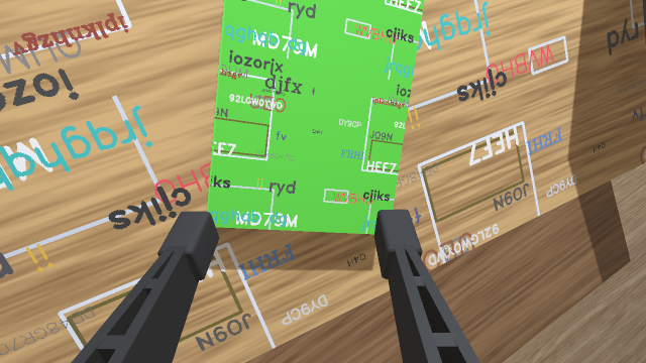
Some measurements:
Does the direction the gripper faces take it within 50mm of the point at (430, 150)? No
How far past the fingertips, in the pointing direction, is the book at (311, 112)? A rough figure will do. About 10cm, forward only.
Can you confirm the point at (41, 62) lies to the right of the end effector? No
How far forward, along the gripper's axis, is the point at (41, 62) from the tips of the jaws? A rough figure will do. The point at (41, 62): 9cm.
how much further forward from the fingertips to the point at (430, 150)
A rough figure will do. Still 12cm.
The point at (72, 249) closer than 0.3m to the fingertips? Yes
